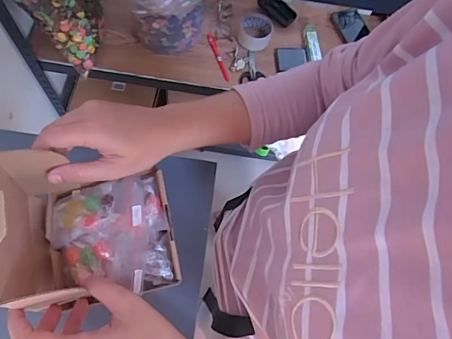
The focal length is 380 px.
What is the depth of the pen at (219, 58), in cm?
98.3
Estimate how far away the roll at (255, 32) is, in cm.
100.8
